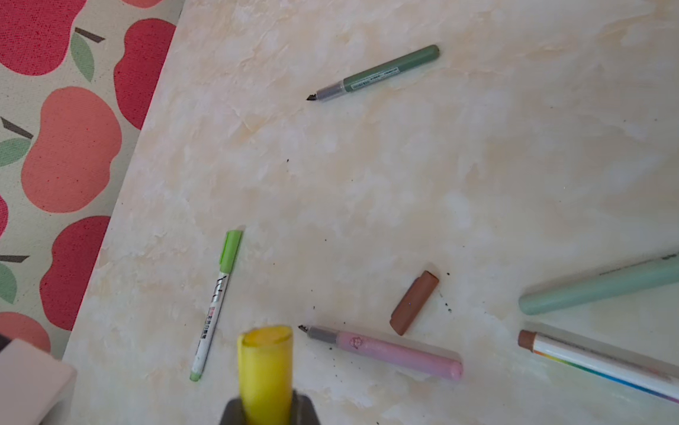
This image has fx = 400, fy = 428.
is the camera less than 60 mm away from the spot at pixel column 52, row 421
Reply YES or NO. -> NO
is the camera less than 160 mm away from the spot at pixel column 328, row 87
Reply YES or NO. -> NO
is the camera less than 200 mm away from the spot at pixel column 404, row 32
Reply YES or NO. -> NO
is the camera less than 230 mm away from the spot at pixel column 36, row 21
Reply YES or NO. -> NO
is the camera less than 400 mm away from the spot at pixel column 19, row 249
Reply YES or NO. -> NO
